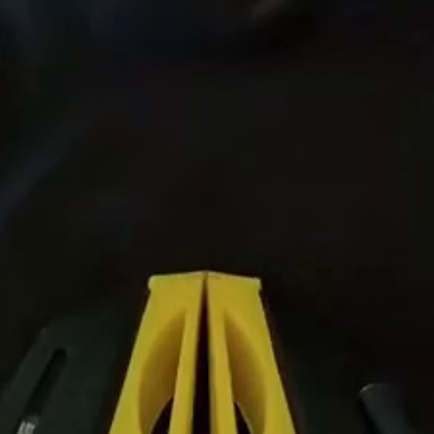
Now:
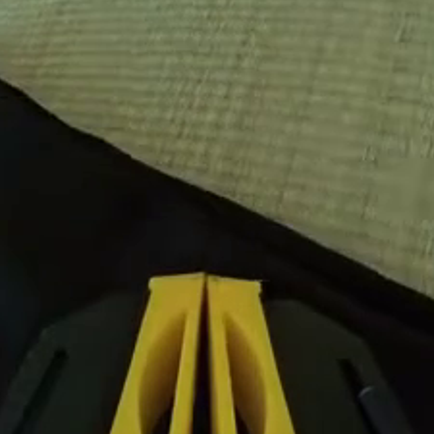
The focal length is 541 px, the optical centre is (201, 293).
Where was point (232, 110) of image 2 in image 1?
out of view
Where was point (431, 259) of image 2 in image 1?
out of view
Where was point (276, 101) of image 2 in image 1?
out of view
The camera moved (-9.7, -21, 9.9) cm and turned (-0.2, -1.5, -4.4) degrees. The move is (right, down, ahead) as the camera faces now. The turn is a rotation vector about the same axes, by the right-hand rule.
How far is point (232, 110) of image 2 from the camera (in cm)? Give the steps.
In image 1: out of view, so can't triangulate
Estimated depth ≈ 25.0 cm
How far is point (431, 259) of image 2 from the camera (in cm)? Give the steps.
In image 1: out of view, so can't triangulate
Estimated depth ≈ 20.0 cm
